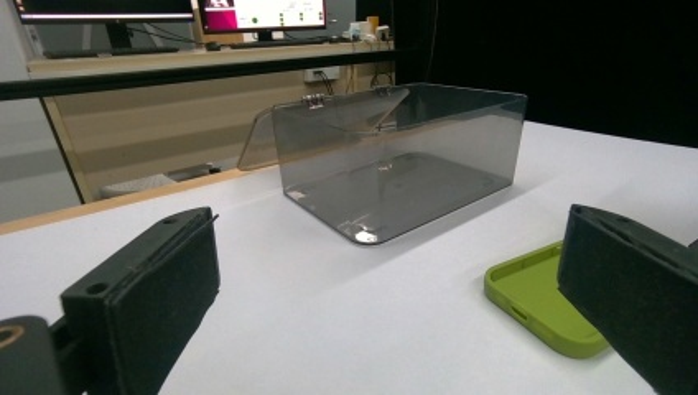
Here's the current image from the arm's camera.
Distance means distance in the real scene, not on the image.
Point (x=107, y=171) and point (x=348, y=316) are 138 cm apart.
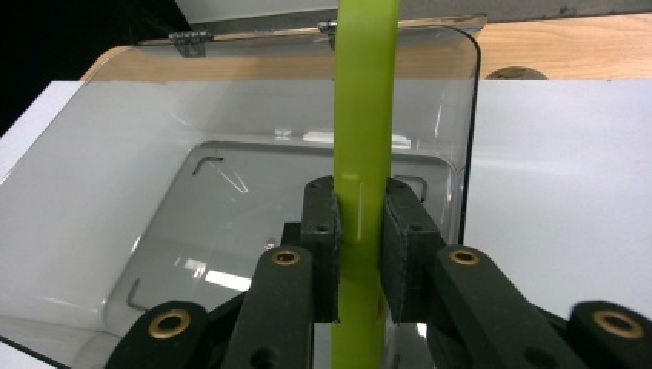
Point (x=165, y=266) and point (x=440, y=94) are 24 cm apart.
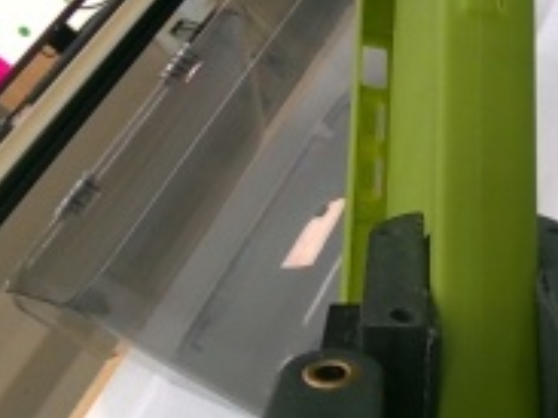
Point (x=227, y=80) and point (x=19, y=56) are 153 cm apart.
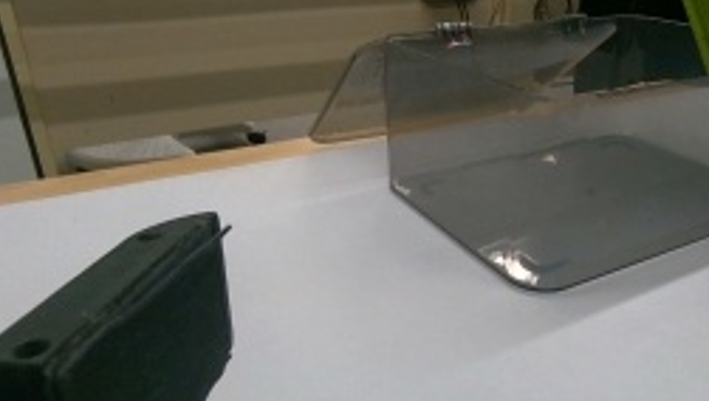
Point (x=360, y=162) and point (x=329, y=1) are 116 cm apart.
